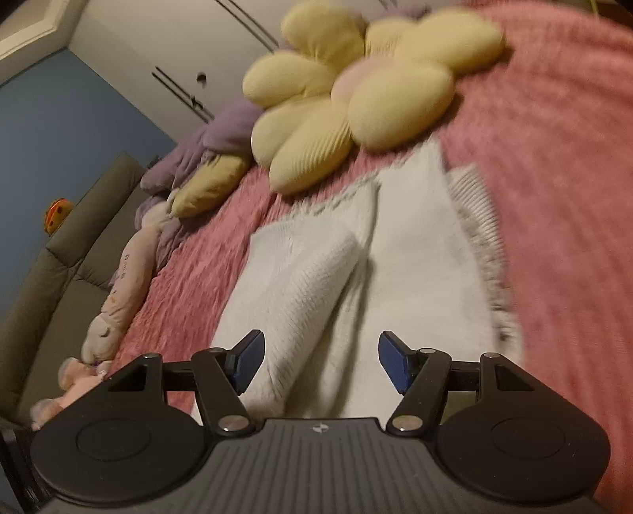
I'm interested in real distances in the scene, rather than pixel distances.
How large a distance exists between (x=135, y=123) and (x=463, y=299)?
2.718 m

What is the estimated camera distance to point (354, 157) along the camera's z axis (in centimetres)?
39.0

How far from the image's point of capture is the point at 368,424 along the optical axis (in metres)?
0.057

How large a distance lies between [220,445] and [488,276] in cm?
16.7

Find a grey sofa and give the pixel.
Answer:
[59, 276]

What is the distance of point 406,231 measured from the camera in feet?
0.726

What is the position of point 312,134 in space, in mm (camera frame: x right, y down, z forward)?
(-11, -191, 396)

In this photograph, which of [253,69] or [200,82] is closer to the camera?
[253,69]

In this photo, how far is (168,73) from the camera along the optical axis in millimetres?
1729

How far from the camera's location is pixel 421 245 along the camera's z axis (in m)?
0.205

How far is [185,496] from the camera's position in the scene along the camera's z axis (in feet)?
0.110

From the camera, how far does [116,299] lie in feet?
2.501

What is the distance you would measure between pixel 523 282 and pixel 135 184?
206.2cm

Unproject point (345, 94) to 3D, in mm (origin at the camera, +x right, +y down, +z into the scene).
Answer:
(45, -303, 454)

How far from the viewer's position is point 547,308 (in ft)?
0.418

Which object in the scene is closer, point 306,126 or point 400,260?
point 400,260

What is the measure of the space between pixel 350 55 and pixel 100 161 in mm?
2031

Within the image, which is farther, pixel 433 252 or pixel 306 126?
pixel 306 126
